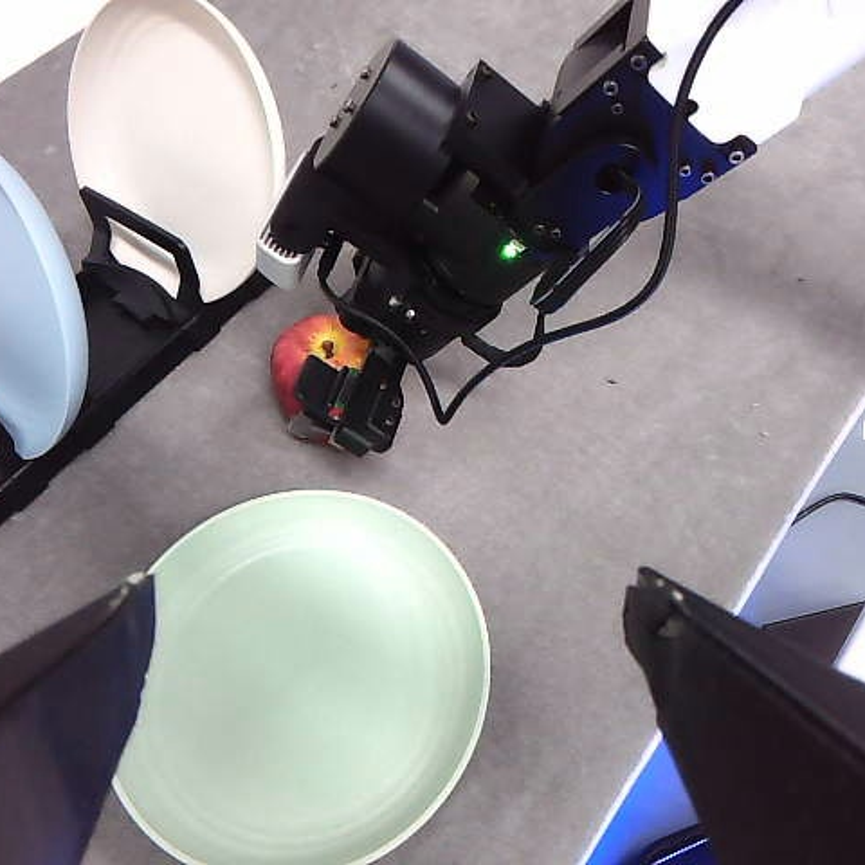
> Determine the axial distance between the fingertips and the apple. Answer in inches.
14.6 inches
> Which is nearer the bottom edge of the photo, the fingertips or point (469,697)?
Point (469,697)
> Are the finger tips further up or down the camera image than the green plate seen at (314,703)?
Up
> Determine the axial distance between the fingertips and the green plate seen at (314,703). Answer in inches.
9.3 inches
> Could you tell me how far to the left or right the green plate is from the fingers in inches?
Left 1.6 inches
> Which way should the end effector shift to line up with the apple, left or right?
Left
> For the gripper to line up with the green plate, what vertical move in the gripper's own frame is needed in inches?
Down 8.3 inches
